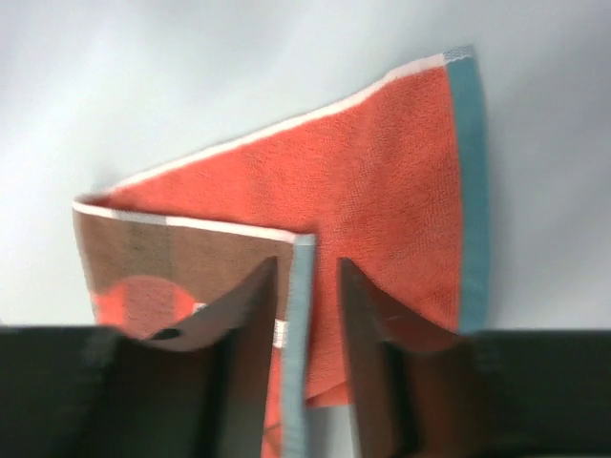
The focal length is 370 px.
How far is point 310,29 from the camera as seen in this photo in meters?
0.205

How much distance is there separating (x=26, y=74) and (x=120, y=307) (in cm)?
20.8

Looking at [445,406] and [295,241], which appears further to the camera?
[295,241]

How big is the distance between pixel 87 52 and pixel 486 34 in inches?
10.61

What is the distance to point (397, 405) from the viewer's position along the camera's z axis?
6.4 centimetres

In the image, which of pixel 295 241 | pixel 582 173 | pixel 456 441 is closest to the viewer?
pixel 456 441

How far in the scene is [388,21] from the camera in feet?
0.615

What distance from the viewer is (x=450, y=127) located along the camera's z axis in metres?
0.179

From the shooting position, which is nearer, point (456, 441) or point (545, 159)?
point (456, 441)

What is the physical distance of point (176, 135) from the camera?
255 mm

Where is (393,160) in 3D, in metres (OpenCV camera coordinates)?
(0.047, -0.029, 0.192)

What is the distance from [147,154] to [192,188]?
4.7cm

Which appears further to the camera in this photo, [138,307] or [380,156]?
[138,307]

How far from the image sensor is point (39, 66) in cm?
30.4

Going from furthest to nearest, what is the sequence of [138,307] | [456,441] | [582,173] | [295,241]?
[138,307], [295,241], [582,173], [456,441]

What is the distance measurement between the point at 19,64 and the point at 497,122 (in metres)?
0.364

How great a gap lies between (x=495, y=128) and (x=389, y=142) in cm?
5.0

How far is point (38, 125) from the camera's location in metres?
0.316

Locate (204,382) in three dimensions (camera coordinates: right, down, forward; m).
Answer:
(-0.017, 0.028, 0.063)

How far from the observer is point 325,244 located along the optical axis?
213mm

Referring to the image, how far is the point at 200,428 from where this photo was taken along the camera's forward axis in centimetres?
6.2

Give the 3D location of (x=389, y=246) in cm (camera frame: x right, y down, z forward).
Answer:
(4.7, 1.5, 19.7)

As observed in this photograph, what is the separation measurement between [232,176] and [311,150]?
0.056m
